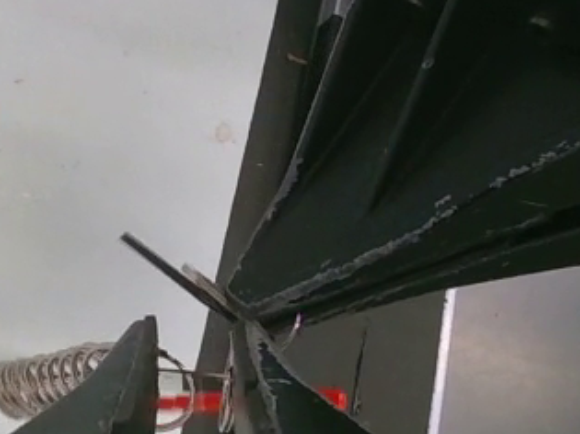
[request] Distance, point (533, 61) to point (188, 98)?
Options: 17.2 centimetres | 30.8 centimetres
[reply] 30.8 centimetres
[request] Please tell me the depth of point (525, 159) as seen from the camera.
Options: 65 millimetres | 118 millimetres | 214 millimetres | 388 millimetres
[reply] 118 millimetres
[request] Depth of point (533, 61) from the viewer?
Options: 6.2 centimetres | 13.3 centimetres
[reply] 13.3 centimetres
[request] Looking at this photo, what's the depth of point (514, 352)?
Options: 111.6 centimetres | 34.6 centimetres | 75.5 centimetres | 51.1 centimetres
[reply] 51.1 centimetres
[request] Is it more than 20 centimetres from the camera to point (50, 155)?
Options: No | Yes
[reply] Yes
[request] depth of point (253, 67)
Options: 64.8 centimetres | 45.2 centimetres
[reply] 45.2 centimetres
